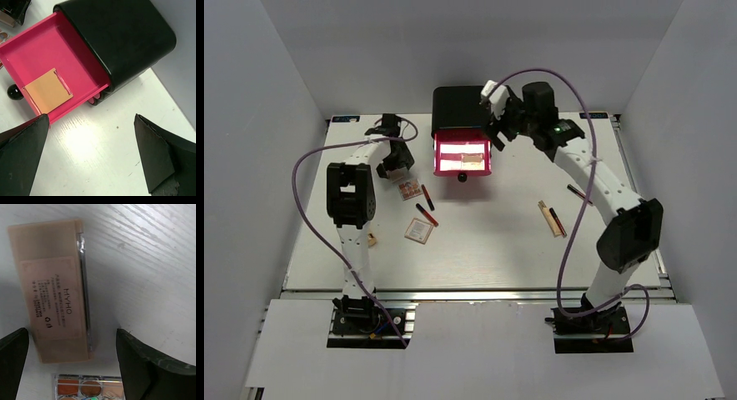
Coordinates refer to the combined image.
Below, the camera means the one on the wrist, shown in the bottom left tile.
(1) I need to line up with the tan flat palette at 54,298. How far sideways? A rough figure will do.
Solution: 1 centimetre left
